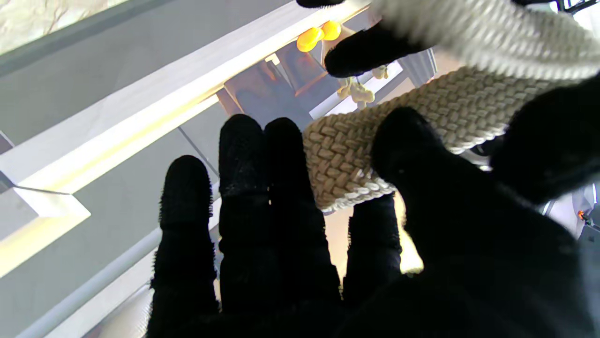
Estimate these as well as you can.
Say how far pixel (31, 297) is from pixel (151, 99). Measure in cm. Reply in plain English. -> The 3D distance between pixel (31, 297) and pixel (151, 99) comes to 24.9 centimeters.
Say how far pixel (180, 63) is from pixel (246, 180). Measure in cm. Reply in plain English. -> The 3D distance between pixel (180, 63) and pixel (246, 180) comes to 30.7 centimeters.
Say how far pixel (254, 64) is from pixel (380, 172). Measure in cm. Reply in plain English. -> The 3D distance between pixel (254, 64) and pixel (380, 172) comes to 33.8 centimeters.
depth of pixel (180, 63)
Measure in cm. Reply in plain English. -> From where the picture was taken, pixel (180, 63) is about 33.3 centimeters away.
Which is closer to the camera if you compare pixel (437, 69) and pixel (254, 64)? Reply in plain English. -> Comparing pixel (437, 69) and pixel (254, 64), the smaller distance from the camera belongs to pixel (254, 64).
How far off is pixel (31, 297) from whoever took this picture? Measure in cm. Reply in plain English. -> From where the picture was taken, pixel (31, 297) is about 26.4 centimeters away.
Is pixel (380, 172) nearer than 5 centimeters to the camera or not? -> No.
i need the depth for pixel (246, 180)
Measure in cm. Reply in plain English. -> Pixel (246, 180) sits 9.7 centimeters from the camera.
